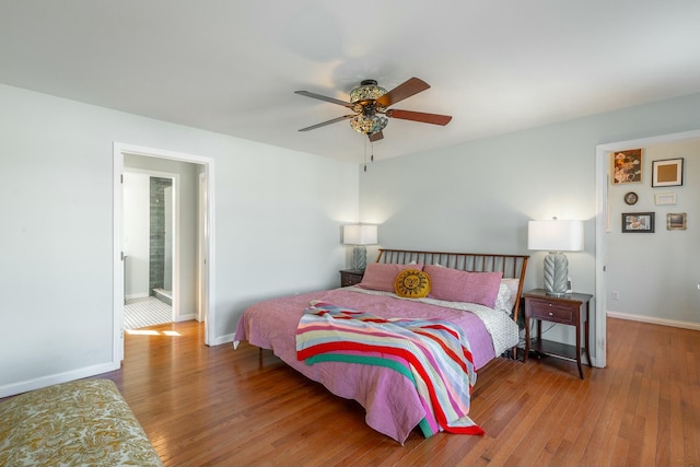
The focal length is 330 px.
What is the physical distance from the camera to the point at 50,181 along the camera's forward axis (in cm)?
288

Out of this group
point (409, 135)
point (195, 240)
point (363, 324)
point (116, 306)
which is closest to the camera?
point (363, 324)

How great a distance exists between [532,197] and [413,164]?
1.69 metres

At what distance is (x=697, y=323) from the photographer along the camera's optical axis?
4.34m

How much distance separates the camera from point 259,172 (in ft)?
14.1

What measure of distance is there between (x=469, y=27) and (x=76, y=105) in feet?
11.1

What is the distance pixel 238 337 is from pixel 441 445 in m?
2.25

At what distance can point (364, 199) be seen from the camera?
5.55 metres

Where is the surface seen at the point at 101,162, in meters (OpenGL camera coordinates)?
(-2.39, 0.68, -3.13)

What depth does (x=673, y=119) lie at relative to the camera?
287 centimetres

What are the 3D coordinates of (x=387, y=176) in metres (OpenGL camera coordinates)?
(0.60, 0.90, -5.17)

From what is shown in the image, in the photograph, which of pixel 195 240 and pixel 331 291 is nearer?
pixel 331 291

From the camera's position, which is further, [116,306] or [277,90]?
[116,306]

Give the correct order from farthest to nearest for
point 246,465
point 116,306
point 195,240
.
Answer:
point 195,240 → point 116,306 → point 246,465

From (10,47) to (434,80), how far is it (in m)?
2.88

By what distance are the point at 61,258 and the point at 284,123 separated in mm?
2434

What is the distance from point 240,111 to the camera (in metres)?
3.18

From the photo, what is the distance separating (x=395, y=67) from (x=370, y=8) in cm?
62

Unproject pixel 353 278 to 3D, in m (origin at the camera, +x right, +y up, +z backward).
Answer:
(0.06, -0.67, -4.84)

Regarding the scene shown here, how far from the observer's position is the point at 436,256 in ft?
14.8

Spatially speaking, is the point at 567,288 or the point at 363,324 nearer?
the point at 363,324

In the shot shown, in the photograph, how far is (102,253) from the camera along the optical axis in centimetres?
315

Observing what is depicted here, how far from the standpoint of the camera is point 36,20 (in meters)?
1.84
